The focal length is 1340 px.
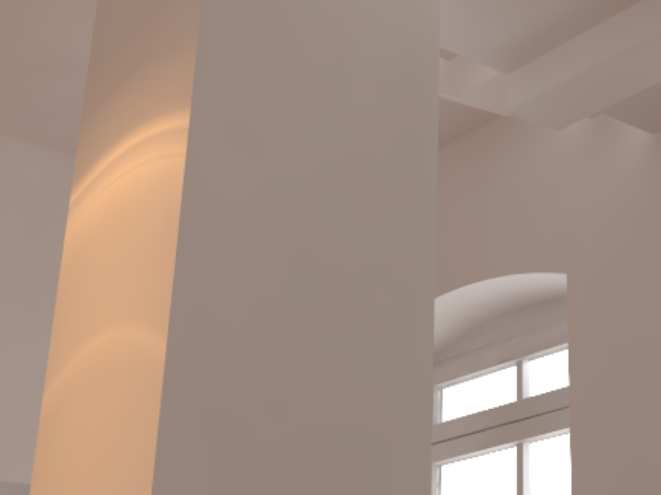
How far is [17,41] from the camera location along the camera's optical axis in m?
4.99

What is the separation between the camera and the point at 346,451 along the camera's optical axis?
120 inches

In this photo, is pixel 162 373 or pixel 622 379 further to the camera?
pixel 622 379

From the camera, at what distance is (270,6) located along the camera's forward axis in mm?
3269

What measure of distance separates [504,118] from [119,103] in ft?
7.35

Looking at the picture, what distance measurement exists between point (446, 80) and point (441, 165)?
44.1 inches

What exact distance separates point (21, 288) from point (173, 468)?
9.77 feet

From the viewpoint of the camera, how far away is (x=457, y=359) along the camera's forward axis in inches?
227

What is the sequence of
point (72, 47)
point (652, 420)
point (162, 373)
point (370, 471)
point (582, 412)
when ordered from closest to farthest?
point (162, 373)
point (370, 471)
point (652, 420)
point (582, 412)
point (72, 47)

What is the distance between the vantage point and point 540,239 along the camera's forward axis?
4935 millimetres

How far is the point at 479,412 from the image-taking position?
5.53 m

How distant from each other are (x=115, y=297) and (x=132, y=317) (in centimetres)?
12

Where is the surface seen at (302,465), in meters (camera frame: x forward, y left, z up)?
(2.97, 0.06, -0.47)

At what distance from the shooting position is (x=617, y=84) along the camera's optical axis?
3960 mm

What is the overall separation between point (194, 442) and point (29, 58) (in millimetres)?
2649

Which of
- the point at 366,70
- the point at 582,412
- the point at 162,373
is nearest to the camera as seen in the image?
the point at 162,373

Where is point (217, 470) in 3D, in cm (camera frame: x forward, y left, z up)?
(285, 23, -46)

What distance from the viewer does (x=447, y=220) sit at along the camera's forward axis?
546 cm

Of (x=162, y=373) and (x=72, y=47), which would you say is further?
(x=72, y=47)

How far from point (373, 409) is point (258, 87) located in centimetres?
80

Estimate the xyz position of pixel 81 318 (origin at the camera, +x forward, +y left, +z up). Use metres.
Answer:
(3.29, 0.58, -0.17)

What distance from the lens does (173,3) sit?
3.30 metres
